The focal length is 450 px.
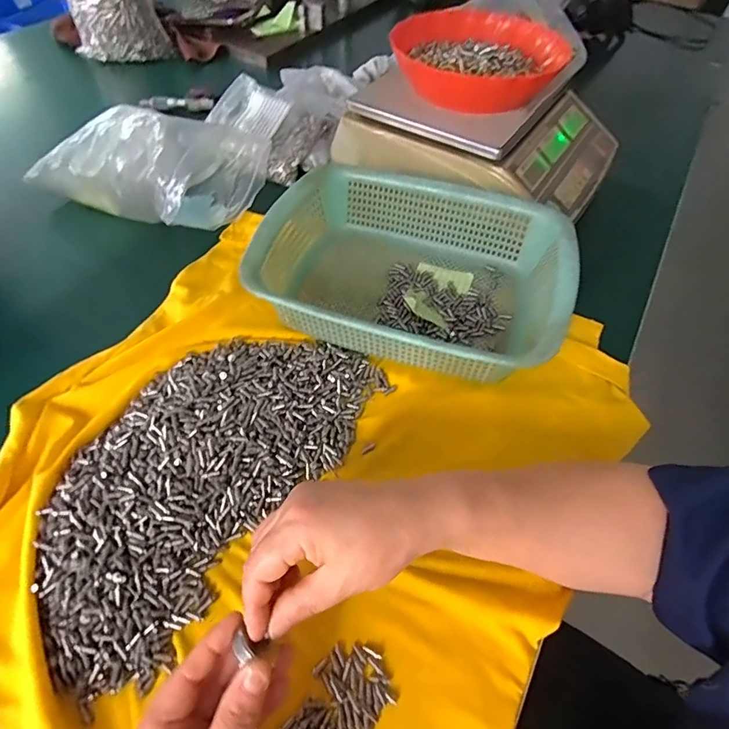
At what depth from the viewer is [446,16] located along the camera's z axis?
615mm

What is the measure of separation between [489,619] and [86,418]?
361mm

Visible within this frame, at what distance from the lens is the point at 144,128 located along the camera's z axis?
0.492 m

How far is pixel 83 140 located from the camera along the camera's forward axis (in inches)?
21.61

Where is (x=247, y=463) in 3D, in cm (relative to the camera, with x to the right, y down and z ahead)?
(-9.4, 8.0, 36.6)

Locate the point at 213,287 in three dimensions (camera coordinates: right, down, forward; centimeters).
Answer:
(-16.6, -8.5, 49.9)

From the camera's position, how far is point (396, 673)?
0.301 m

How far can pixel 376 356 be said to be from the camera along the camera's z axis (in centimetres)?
44.5

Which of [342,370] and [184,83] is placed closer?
[342,370]

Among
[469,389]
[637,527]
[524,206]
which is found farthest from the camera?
[524,206]

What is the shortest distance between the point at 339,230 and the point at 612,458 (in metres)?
0.383

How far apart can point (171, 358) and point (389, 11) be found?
1272 millimetres

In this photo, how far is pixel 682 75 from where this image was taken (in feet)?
3.543

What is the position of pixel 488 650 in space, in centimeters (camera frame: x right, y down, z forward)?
(8.5, 19.5, 30.9)

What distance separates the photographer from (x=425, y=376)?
0.434m

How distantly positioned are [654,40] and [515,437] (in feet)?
3.791

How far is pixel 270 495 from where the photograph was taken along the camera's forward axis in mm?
361

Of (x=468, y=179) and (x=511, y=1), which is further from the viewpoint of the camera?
(x=511, y=1)

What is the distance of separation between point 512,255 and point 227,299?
1.050 feet

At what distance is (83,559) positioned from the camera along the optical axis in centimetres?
31.8

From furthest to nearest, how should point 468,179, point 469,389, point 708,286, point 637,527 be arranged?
1. point 708,286
2. point 468,179
3. point 469,389
4. point 637,527

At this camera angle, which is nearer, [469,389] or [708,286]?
[469,389]

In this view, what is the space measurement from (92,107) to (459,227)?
2.774 feet
